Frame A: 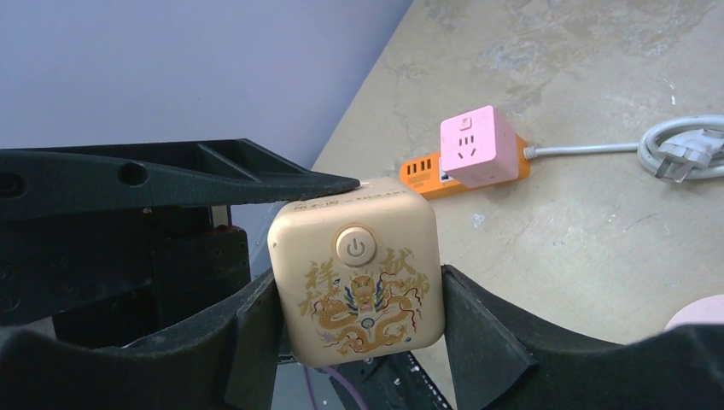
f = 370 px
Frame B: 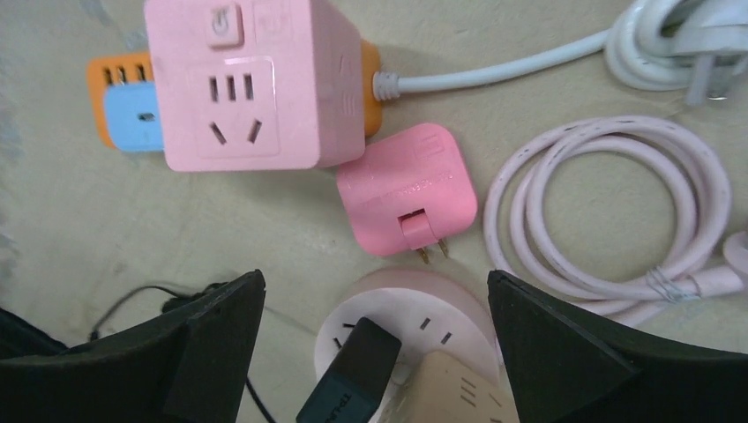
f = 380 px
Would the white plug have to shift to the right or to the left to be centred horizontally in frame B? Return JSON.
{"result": "left"}
